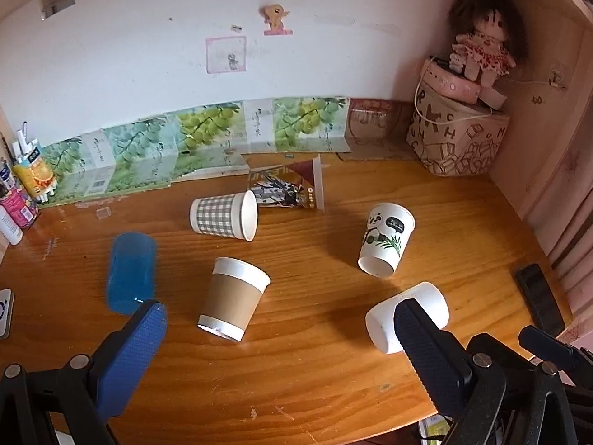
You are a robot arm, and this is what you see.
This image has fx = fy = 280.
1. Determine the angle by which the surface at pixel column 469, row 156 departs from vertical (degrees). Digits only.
4
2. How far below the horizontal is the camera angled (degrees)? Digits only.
50
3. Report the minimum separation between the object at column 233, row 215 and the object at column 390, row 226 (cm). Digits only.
15
